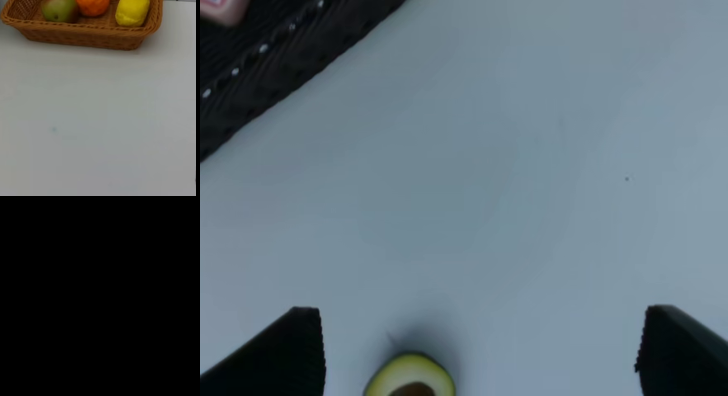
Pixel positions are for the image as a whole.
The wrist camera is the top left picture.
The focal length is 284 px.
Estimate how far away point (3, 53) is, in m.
0.58
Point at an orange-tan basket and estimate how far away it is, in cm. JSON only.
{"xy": [82, 35], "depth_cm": 52.1}
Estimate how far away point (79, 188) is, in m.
0.38
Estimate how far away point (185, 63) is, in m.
0.51
